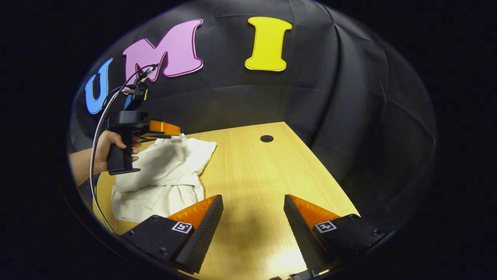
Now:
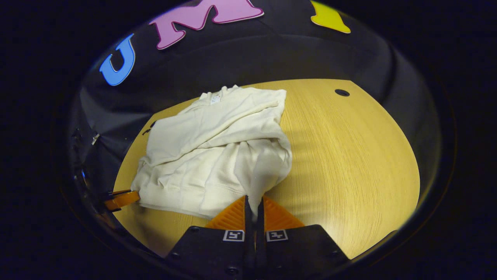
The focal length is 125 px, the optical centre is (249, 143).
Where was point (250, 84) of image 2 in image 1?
[194, 133]
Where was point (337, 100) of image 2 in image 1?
[258, 147]
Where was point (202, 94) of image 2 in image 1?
[157, 139]
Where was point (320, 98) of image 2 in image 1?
[242, 147]
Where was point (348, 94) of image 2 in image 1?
[271, 139]
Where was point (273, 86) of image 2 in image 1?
[210, 136]
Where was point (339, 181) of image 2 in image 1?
[238, 215]
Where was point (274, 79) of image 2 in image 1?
[213, 129]
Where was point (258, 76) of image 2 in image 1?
[200, 127]
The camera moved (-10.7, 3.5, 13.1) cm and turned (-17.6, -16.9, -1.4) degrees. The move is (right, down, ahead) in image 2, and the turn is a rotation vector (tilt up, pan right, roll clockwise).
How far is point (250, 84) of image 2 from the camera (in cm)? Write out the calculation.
Match in image 1: (194, 133)
Lens distortion: too large to triangulate
Estimated depth ≈ 49.0 cm
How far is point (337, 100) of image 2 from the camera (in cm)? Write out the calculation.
Match in image 1: (258, 147)
Lens distortion: too large to triangulate
Estimated depth ≈ 30.6 cm
